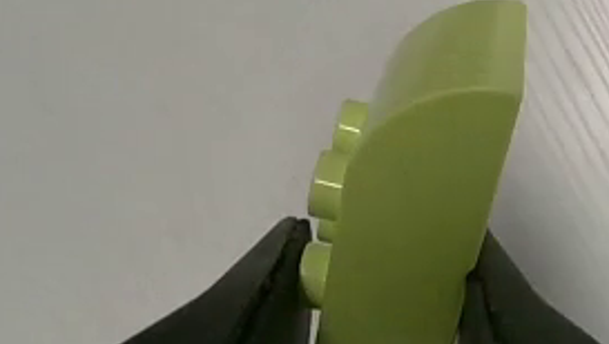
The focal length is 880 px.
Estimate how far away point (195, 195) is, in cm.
28.1
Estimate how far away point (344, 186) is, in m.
0.12
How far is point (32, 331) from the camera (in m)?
0.29
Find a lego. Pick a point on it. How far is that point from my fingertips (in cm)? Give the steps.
Where the fingertips would meet: at (385, 240), depth ≈ 14.9 cm
Lego: at (409, 173), depth ≈ 11.4 cm
Ahead = object depth - fingertip depth = 11.4 - 14.9 = -3.5 cm
Right of the fingertips ≈ 0.5 cm
Down from the fingertips ≈ -1.3 cm
Distance = √(ahead² + right² + down²) = √((-3.5)² + 0.5² + (-1.3)²) = 3.8 cm
